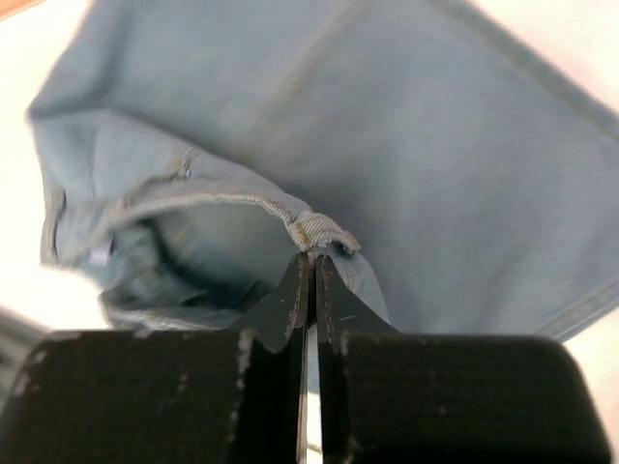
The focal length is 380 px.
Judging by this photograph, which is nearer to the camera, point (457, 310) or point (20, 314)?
point (457, 310)

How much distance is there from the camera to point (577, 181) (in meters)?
0.238

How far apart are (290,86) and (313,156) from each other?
0.052 meters

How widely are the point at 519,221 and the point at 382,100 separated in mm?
127

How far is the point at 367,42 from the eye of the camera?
254mm

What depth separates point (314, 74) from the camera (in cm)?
26.8

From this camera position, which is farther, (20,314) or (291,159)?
(20,314)

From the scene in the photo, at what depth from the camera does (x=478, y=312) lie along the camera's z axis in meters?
0.269

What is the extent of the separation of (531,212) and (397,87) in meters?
0.124

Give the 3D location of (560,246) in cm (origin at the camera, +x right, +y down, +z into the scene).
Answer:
(16.6, 0.6, 25.0)

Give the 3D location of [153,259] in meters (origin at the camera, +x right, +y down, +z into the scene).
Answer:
(-0.116, 0.016, 0.278)

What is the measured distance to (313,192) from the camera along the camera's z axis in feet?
0.909

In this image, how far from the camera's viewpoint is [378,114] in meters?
0.267

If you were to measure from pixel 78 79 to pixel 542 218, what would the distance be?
0.355 m

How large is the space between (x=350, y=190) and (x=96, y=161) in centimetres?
18.6

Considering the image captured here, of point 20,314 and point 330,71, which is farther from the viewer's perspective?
point 20,314

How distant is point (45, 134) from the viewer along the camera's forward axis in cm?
27.9

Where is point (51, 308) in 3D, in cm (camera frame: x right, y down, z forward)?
(-24.5, 6.6, 35.5)

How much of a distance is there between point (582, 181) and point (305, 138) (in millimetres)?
186

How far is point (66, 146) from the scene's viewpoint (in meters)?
0.278

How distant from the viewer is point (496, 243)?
0.863 ft
